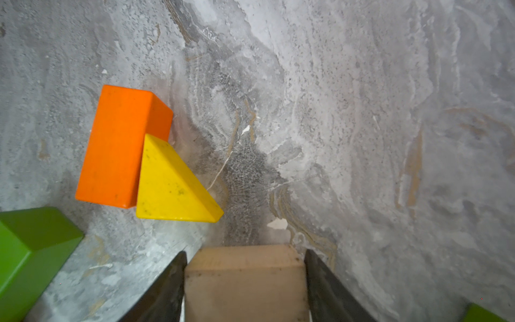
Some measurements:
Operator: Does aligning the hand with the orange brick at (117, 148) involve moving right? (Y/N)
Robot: N
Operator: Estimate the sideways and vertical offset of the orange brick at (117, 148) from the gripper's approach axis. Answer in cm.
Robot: The alignment correction needed for the orange brick at (117, 148) in the gripper frame is 6.9 centimetres left and 5.0 centimetres up.
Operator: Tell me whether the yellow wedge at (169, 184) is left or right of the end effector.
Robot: Left, that's it.
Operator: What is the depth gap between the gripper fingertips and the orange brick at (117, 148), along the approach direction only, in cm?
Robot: Around 2.3 centimetres forward.
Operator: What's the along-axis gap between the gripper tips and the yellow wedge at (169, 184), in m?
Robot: Roughly 0.014 metres.
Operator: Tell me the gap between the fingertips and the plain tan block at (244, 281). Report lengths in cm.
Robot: The fingertips are 1.8 centimetres from the plain tan block at (244, 281).
